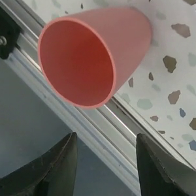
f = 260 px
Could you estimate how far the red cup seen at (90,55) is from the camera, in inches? The camera is 10.4 in from the red cup seen at (90,55).
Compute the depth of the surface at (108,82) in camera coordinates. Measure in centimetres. 24.6 cm.
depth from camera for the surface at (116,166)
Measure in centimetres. Approximately 39.7 cm.
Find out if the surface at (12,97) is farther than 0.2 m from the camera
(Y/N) Y
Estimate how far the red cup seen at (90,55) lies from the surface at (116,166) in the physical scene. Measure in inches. Best guess: 8.0 in.
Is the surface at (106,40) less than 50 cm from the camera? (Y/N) Y
